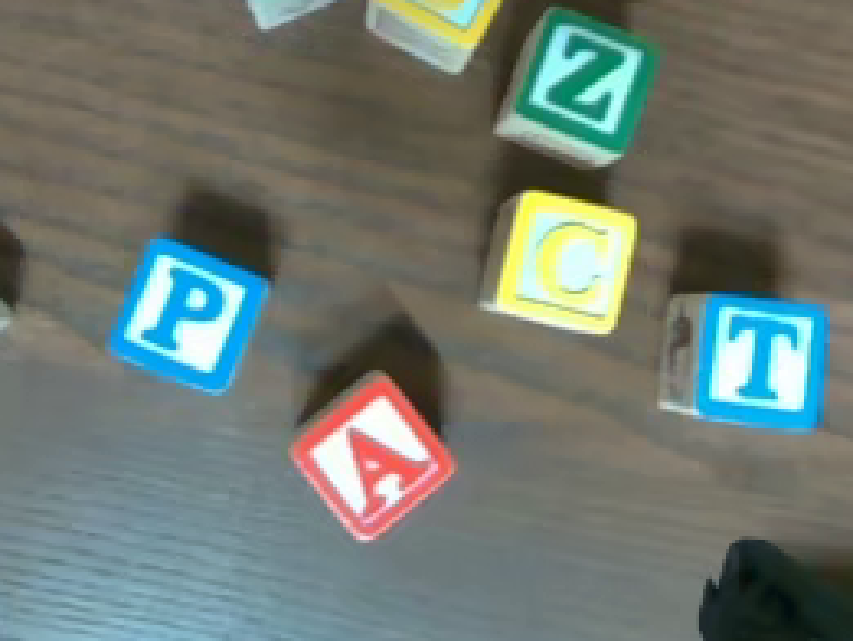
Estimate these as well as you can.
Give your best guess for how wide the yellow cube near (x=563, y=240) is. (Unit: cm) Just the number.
3.4
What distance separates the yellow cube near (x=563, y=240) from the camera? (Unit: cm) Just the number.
25.9
